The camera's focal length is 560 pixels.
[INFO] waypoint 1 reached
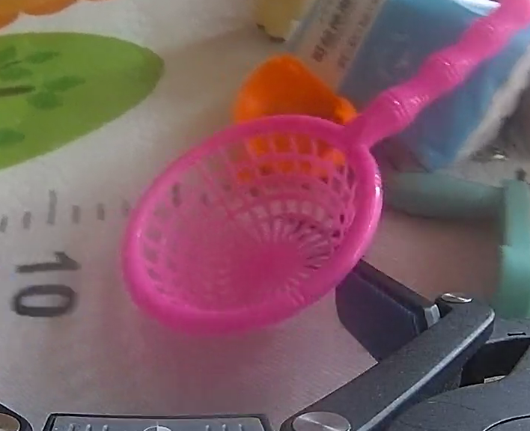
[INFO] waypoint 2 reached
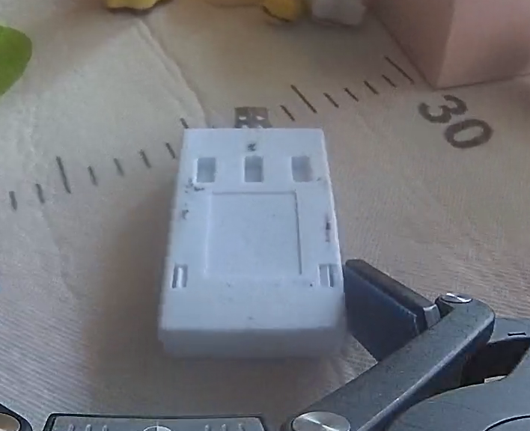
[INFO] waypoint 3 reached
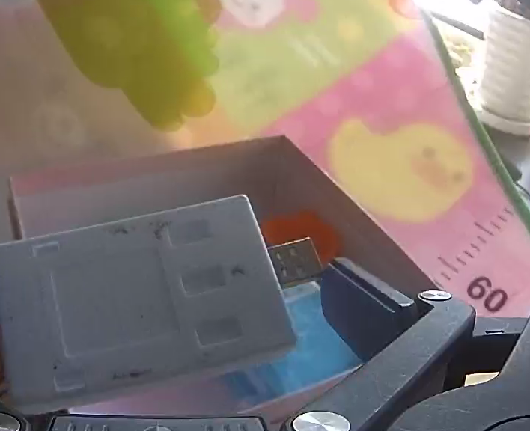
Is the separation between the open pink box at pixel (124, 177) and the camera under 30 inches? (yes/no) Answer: Yes
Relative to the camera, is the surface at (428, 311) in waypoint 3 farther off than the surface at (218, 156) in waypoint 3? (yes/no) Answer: No
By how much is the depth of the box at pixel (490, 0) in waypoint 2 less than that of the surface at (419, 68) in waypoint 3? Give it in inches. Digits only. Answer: 12.9
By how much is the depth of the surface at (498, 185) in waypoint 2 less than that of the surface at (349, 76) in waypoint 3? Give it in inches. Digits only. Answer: 12.7
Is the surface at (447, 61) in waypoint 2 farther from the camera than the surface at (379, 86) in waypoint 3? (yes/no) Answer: No
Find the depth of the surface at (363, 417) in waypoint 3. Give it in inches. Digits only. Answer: 2.8
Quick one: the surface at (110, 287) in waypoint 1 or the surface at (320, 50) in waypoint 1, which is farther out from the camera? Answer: surface at (320, 50) in waypoint 1
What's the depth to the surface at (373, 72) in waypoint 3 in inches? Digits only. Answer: 20.7
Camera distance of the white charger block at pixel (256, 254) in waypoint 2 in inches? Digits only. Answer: 5.7
